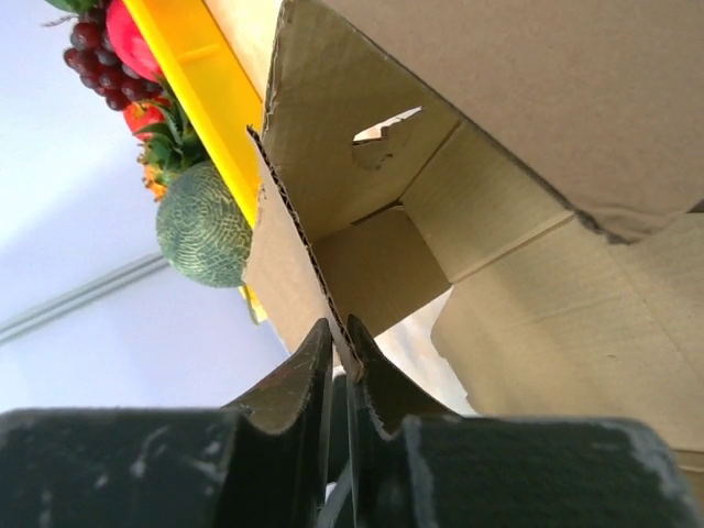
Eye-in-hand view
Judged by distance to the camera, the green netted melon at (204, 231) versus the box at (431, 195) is farther.
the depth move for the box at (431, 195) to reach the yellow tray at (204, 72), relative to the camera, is farther
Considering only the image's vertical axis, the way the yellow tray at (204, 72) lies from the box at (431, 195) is up.
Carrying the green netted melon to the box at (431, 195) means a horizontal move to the right in the frame.
